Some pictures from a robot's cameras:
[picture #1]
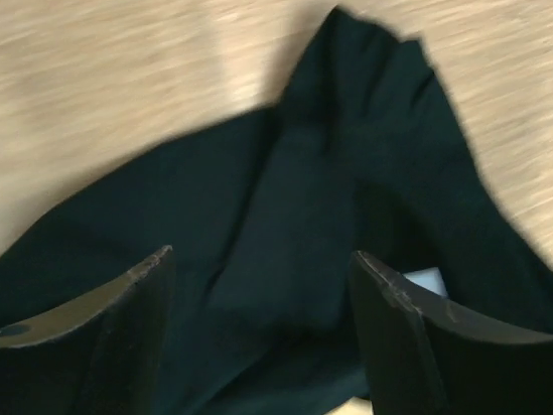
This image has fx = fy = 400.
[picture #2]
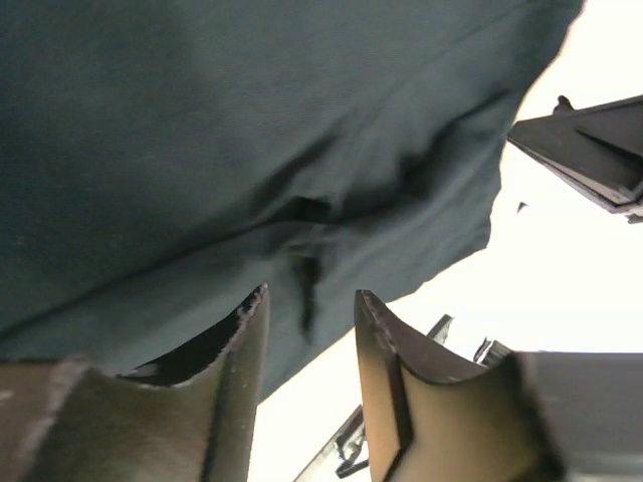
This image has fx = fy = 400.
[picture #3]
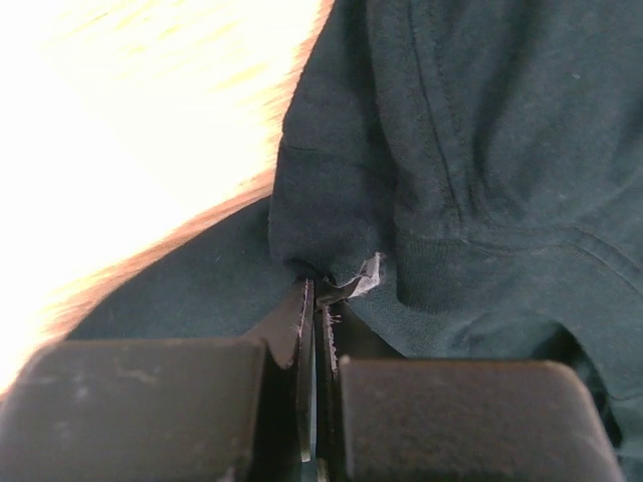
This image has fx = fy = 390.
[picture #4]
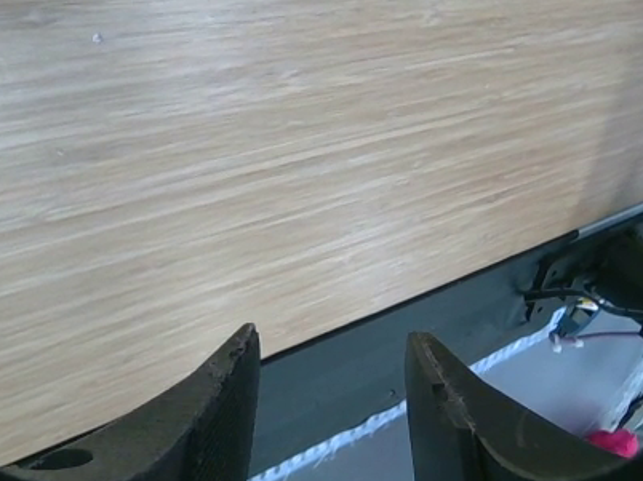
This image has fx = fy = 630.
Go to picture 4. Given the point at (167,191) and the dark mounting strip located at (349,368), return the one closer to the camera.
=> The point at (167,191)
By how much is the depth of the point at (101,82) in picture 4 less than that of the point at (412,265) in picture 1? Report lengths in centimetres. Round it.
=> 11 cm
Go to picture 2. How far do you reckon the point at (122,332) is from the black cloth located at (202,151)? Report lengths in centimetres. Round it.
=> 6 cm
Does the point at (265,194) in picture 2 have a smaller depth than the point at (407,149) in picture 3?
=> No
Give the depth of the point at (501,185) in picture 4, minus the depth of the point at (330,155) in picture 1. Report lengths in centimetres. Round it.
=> 10 cm
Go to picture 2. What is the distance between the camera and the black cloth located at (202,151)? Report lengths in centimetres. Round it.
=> 11 cm
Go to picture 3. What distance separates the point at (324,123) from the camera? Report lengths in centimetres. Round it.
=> 12 cm
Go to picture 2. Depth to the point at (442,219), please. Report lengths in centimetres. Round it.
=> 25 cm
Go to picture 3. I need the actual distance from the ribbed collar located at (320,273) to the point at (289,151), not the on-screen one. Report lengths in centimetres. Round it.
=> 5 cm
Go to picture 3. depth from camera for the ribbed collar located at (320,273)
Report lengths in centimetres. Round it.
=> 14 cm
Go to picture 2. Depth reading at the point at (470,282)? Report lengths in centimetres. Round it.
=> 49 cm
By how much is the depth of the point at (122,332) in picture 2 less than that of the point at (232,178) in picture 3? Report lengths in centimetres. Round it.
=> 3 cm
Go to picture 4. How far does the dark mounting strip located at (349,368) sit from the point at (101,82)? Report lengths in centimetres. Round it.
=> 26 cm
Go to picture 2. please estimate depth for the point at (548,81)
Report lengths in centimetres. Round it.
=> 33 cm
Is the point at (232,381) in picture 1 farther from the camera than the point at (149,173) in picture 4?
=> Yes
